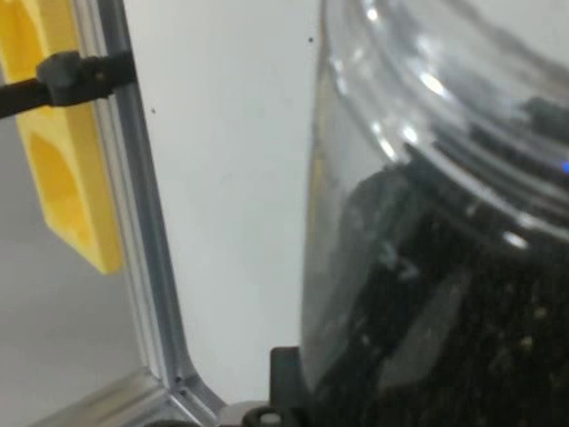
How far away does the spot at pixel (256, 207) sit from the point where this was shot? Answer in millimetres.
The depth is 474 mm.
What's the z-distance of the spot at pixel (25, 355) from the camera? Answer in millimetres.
Looks like 943 mm.
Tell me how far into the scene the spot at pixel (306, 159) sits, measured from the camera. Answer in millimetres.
415 mm.
